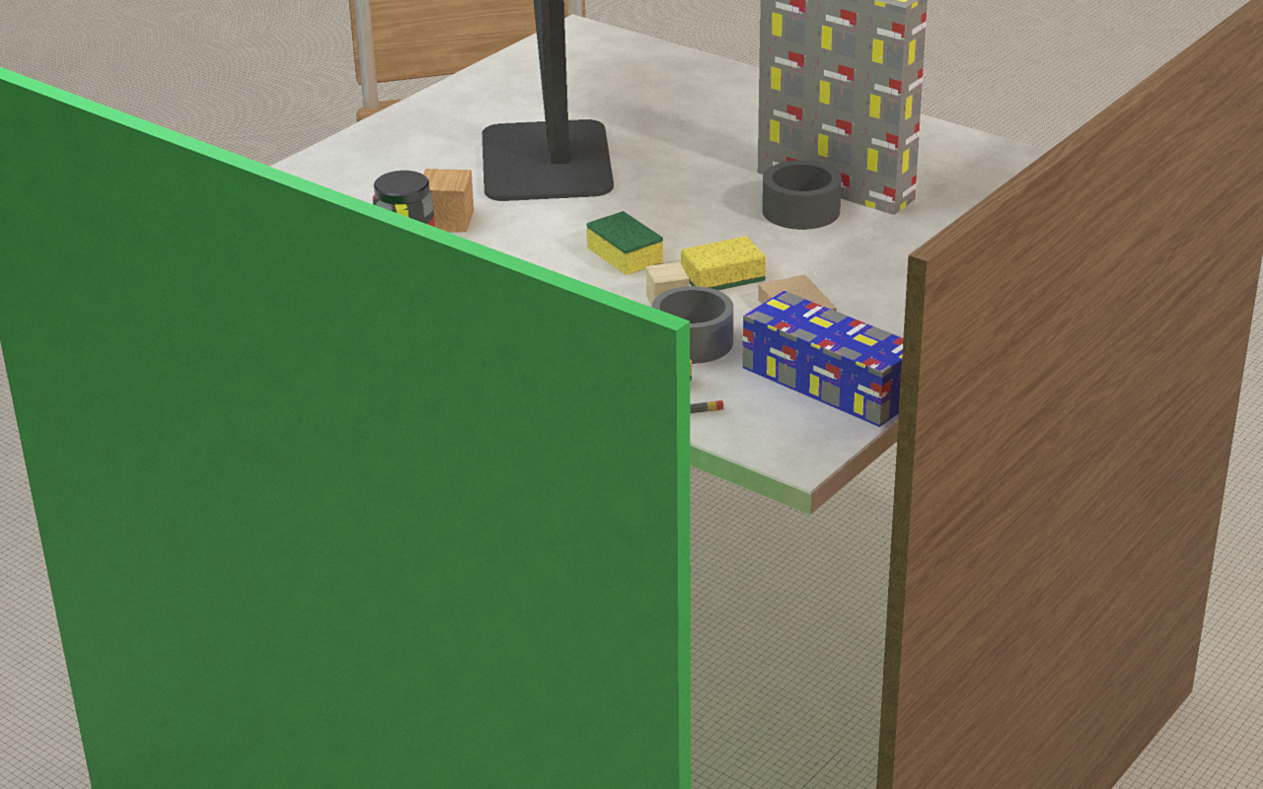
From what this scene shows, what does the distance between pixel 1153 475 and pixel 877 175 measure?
0.515 m

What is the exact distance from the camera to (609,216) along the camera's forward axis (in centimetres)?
265.8

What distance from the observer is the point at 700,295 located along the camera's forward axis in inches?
97.52

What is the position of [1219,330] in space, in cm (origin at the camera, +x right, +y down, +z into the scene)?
(74.7, -8.1, 271.5)

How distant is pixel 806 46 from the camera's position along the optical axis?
2690mm

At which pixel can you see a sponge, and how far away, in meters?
(625, 243), 2.598 meters

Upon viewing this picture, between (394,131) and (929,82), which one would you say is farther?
(929,82)

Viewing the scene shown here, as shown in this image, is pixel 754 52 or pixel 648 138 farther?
pixel 754 52

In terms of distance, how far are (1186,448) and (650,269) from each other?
2.505 ft

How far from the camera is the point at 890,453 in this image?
369.3 centimetres

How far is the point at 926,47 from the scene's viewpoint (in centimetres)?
516.5

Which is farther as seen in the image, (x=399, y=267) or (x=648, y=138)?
(x=648, y=138)

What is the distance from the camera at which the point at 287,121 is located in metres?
4.871

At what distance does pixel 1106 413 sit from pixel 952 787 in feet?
1.536

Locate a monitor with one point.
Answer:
[525,143]

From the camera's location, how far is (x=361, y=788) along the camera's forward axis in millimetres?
2547

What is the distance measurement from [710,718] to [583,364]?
1266mm

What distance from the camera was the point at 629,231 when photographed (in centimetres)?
262.4

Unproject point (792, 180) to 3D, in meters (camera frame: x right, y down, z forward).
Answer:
(0.208, -0.276, 2.756)
